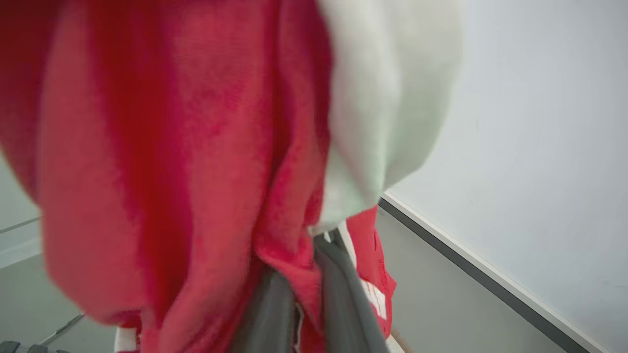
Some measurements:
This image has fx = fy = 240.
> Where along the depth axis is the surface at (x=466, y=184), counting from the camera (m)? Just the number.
0.61
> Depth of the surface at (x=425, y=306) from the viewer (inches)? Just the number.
22
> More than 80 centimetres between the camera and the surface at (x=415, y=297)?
No.
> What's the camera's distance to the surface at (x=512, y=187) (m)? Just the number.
0.53
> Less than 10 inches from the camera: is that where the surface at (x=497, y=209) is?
No.
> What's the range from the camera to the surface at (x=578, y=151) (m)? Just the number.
0.41
